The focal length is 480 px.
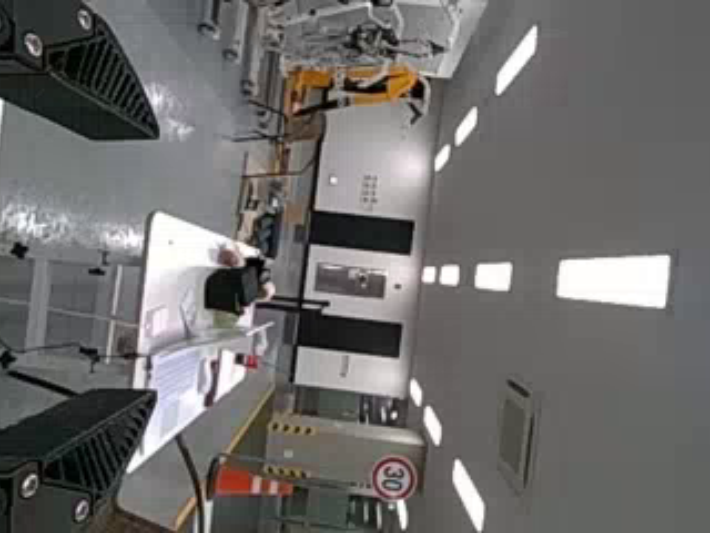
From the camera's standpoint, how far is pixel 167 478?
3.604 metres

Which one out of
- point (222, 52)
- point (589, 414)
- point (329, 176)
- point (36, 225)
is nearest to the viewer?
point (36, 225)

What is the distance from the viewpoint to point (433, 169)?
30.200 ft

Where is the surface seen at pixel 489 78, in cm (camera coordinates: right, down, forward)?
(173.2, -244.3, 631.2)

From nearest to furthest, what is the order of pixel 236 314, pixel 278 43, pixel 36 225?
1. pixel 236 314
2. pixel 36 225
3. pixel 278 43

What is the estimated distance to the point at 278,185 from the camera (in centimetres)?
571.6

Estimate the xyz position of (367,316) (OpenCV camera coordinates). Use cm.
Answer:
(21.4, 95.6, 924.0)

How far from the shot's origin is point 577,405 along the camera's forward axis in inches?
126.69

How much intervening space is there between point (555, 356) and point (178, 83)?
10.577 ft

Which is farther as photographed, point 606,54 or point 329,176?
point 329,176

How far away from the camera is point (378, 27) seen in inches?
153.64

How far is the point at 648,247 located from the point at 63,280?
2897 millimetres

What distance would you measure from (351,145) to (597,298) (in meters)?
6.759

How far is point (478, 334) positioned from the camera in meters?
5.601

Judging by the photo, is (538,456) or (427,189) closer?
(538,456)

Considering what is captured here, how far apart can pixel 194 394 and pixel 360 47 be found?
132.72 inches

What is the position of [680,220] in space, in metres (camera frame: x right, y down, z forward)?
(1.602, -0.226, 2.446)

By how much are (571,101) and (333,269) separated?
590.7 centimetres

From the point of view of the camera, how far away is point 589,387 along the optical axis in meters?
3.102

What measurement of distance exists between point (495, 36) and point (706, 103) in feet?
14.677

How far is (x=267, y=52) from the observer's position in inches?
191.49

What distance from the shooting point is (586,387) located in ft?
10.309
